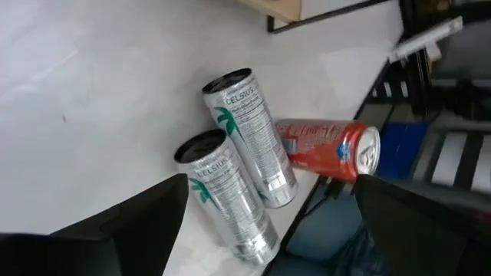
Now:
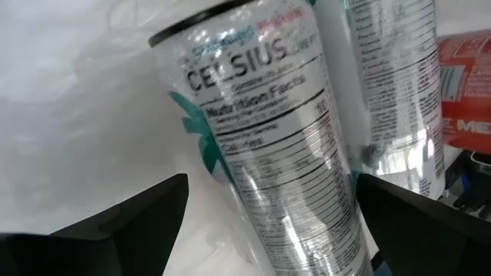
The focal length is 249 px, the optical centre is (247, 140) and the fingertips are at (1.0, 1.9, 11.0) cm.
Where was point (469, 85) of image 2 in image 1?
[298, 148]
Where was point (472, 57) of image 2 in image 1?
[297, 136]
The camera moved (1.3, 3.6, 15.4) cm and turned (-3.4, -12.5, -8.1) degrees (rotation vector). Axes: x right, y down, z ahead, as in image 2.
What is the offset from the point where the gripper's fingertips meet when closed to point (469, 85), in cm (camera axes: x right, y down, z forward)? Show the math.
Match in image 1: (298, 148)
Lens distortion: small
Without the rotation = (298, 148) rotated by (3.4, 12.5, 8.1) degrees = (357, 145)
Disparity in x = 357 - 469 = -112 px
Pixels from centre = 357 - 247 = 110 px
Depth = (focal length × move right - pixels from centre × move ahead) / disparity = (249 × 1.3 - 110 × 15.4) / (-112) = (323.7 - 1694) / (-112) = -1370.3 / (-112) = 12.2 cm
Right of the camera = (x - centre x) × depth / focal length = (469 - 247) × 12.2 / 249 = 10.9 cm
Down from the camera = (y - centre y) × depth / focal length = (85 - 140) × 12.2 / 249 = -2.7 cm
Offset = (right, down, depth) - fingertips = (10.9, -2.7, 12.2) - (1.0, 1.9, 11.0) = (9.9, -4.6, 1.2) cm
Between the fingers? no
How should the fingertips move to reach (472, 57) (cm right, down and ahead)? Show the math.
Match in image 1: (297, 136)
Lens distortion: small
Without the rotation = (297, 136) rotated by (3.4, 12.5, 8.1) degrees = (358, 132)
Disparity in x = 358 - 472 = -114 px
Pixels from centre = 358 - 247 = 111 px
Depth = (focal length × move right - pixels from centre × move ahead) / disparity = (249 × 1.3 - 111 × 15.4) / (-114) = (323.7 - 1709.4) / (-114) = -1385.7 / (-114) = 12.2 cm
Right of the camera = (x - centre x) × depth / focal length = (472 - 247) × 12.2 / 249 = 11.0 cm
Down from the camera = (y - centre y) × depth / focal length = (57 - 140) × 12.2 / 249 = -4.1 cm
Offset = (right, down, depth) - fingertips = (11.0, -4.1, 12.2) - (1.0, 1.9, 11.0) = (10.0, -6.0, 1.2) cm
Between the fingers? no
